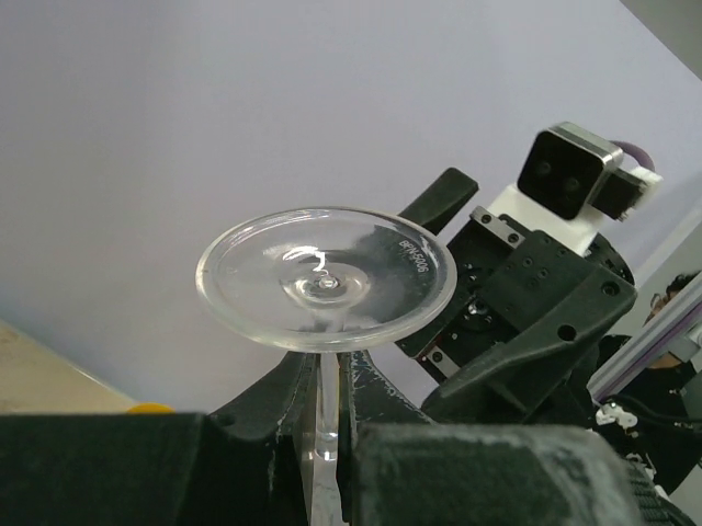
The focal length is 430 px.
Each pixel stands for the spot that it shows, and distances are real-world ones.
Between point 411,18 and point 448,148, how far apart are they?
18.0 cm

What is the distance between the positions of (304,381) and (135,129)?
2.125 feet

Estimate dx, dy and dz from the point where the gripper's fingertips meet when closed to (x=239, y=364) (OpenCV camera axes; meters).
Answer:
(-0.192, 0.142, 0.580)

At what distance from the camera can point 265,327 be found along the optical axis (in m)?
0.096

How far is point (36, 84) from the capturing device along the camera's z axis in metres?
0.604

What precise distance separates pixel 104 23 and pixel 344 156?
1.216 feet

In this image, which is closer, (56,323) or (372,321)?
(372,321)

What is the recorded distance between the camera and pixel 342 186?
25.06 inches

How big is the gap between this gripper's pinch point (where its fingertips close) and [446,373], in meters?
0.113

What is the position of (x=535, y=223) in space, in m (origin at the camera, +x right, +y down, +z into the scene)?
(0.106, -0.026, 0.252)

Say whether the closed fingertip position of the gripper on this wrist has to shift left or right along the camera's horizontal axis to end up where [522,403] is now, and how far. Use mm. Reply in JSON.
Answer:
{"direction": "right", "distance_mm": 87}

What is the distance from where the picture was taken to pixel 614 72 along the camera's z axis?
59.4cm

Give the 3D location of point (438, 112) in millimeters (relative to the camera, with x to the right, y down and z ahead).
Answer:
(116, -220, 606)

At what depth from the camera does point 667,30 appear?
0.586m

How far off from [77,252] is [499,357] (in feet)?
2.355

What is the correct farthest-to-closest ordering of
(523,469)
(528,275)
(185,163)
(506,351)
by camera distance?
(185,163), (528,275), (506,351), (523,469)

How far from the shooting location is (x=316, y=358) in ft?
0.369

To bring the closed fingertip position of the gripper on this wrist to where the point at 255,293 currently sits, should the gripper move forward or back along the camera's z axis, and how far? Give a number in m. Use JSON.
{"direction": "back", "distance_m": 0.040}

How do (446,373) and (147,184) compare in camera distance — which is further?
(147,184)

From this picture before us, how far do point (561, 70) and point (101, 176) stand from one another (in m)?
0.689

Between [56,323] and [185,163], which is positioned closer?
[185,163]

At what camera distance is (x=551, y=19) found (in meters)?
0.572

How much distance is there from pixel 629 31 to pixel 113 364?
94.9cm

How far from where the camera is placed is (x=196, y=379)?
739mm

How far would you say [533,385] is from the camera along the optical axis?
20.0 cm

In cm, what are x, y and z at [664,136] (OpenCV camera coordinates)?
(45.3, -19.2, 62.1)

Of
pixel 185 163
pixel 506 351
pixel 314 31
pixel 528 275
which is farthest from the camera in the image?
pixel 185 163
